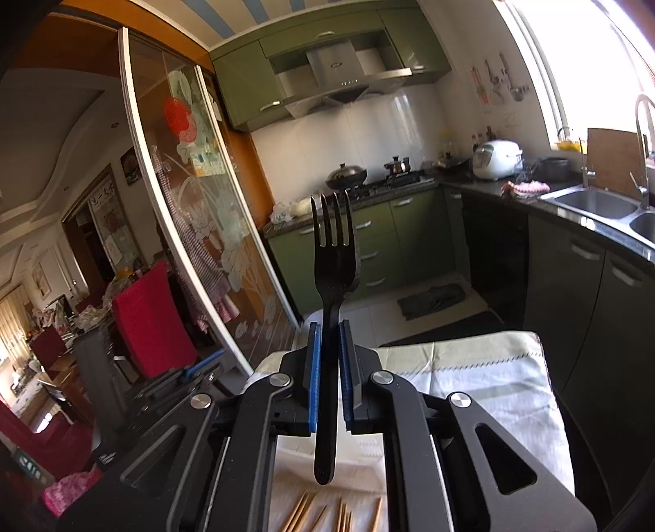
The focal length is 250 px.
* **distance from camera to the point at [434, 177] (m):** 1.61
* **nearer the camera, the black fork at [333, 262] or the point at [238, 186]:** black fork at [333, 262]
* **the point at [500, 177] z-depth (m):** 1.06
* **estimated depth of the point at [397, 282] (m):** 1.83
